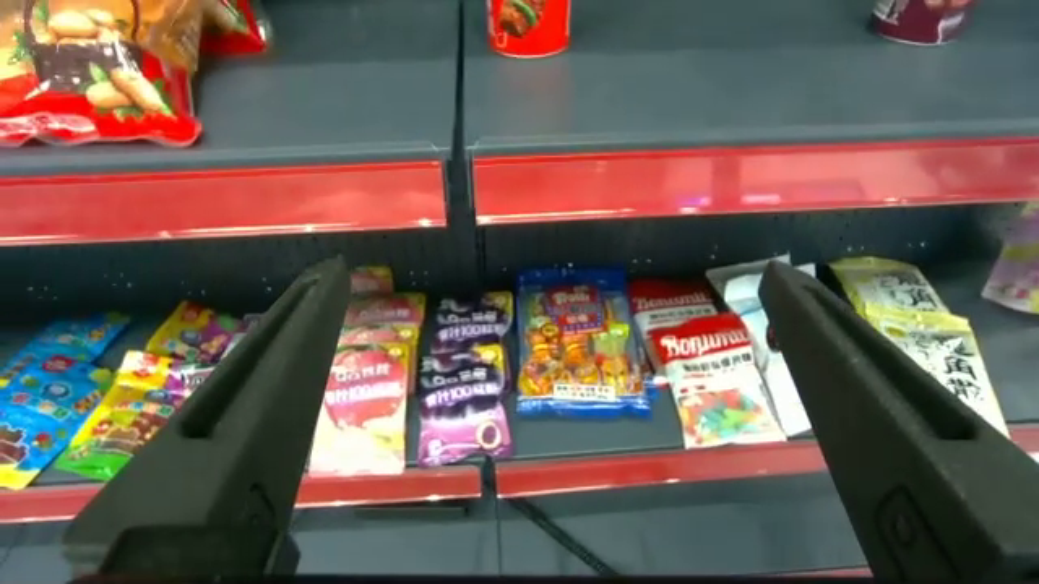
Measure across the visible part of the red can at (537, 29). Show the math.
Physical span ~ 6.2 cm
Opposite edges: (489, 29), (569, 29)
Apparent span = 569 - 489 = 80 px
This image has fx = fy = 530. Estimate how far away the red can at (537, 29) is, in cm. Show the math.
Distance = focal length * physical span / apparent span = 530 * 6.2 / 80 = 41.1 cm
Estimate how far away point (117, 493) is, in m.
0.066
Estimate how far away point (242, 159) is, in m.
0.321
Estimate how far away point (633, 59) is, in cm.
41.0
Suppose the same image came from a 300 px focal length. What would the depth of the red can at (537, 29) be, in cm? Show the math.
Distance = focal length * physical span / apparent span = 300 * 6.2 / 80 = 23.2 cm
